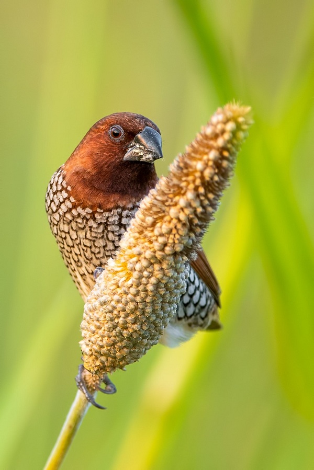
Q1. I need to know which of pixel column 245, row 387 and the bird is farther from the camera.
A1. pixel column 245, row 387

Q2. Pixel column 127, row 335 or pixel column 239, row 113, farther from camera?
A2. pixel column 127, row 335

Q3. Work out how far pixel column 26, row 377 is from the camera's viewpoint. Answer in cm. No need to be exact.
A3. 23

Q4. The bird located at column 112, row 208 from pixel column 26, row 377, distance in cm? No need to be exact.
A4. 5

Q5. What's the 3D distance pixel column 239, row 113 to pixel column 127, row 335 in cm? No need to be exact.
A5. 6

